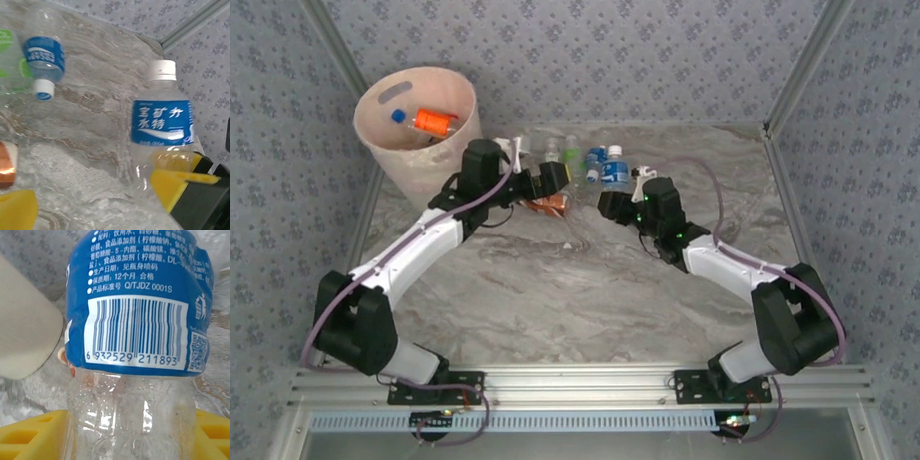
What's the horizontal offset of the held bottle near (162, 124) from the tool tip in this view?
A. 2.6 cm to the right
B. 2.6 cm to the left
A.
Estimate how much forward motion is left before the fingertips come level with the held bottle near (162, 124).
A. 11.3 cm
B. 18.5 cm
A.
